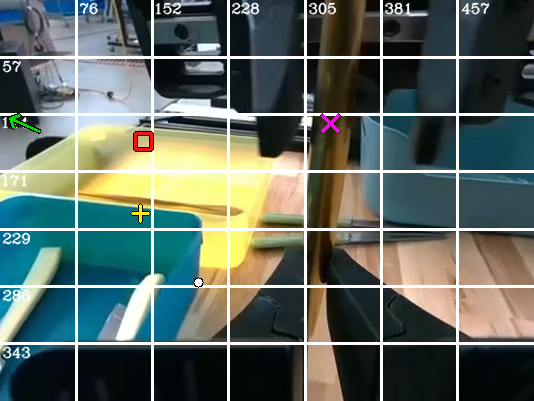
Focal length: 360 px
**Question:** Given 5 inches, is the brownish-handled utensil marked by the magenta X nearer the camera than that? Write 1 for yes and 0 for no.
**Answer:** 1

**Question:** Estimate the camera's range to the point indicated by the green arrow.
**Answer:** 119.1 inches or so.

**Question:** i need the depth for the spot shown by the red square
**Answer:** 20.5 inches.

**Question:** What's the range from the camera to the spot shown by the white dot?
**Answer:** About 13.4 inches.

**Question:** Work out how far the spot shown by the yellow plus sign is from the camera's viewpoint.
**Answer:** About 12.5 inches.

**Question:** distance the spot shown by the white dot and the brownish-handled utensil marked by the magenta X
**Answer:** Around 11.3 inches.

